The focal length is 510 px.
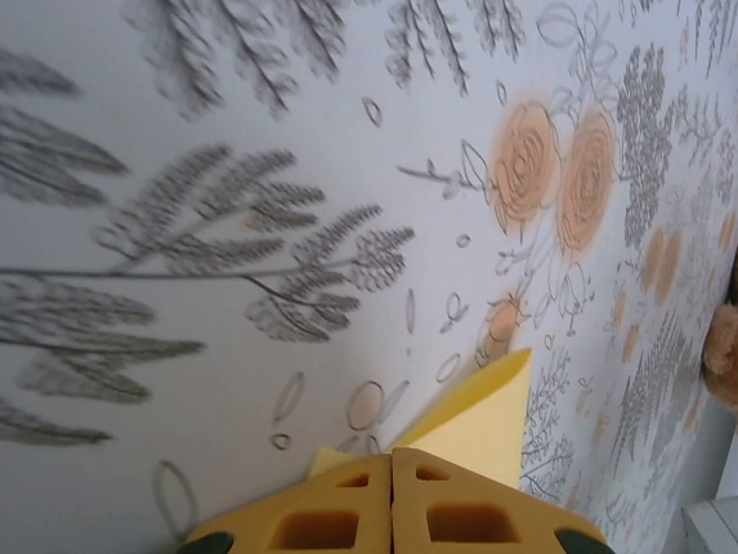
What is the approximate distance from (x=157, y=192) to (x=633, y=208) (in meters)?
0.18

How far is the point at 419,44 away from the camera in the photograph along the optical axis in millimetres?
79

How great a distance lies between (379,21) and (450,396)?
7.5cm

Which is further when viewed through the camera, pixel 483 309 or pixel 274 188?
pixel 483 309

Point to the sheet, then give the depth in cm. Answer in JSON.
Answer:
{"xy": [483, 418], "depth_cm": 11.3}

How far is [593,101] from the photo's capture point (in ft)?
0.44

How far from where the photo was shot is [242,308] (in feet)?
0.21

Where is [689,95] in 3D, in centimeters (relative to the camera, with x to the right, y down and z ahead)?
(13.6, -7.7, 21.2)

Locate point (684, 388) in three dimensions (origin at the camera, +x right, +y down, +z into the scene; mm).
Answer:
(271, 96, 423)

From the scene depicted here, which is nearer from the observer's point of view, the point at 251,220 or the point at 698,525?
the point at 251,220

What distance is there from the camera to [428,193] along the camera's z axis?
8.9 centimetres

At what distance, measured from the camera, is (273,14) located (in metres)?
0.06

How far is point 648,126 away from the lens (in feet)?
0.59

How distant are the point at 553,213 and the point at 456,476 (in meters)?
0.08

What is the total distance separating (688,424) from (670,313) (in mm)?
295

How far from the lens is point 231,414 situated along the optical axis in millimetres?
67

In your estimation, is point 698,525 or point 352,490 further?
point 698,525

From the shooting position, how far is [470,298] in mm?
109
